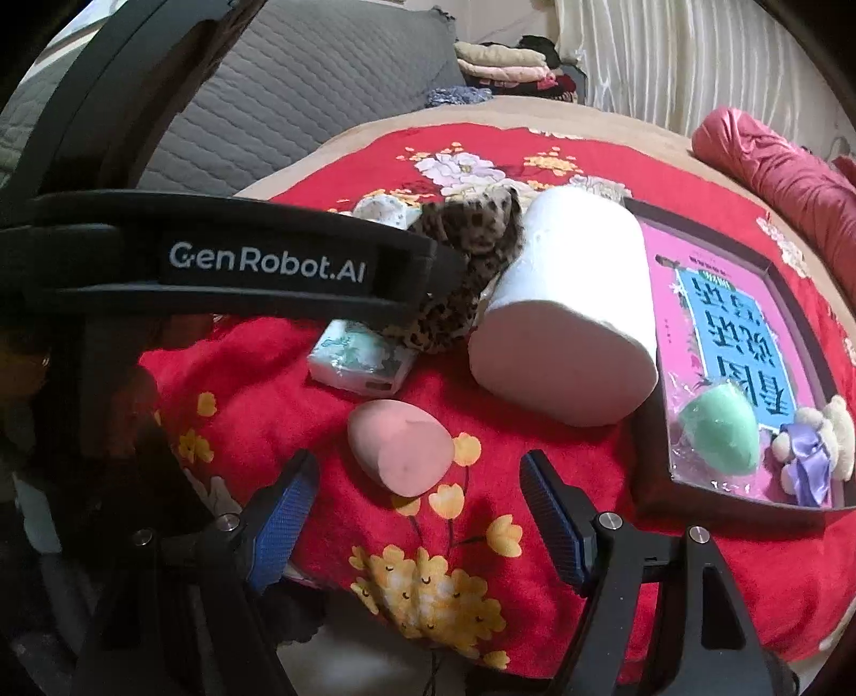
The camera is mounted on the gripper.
**Name the smaller of the two real objects: the white paper roll at (566, 320) or the pink egg-shaped sponge at (400, 449).**
pink egg-shaped sponge

**Quick one: in the image, is the pink egg-shaped sponge at (400, 449) right of the white paper roll at (566, 320) or left of it?**
left

**If the white paper roll at (566, 320) were slid to the pink egg-shaped sponge at (400, 449), which way would it move in the image, down or up?**
down

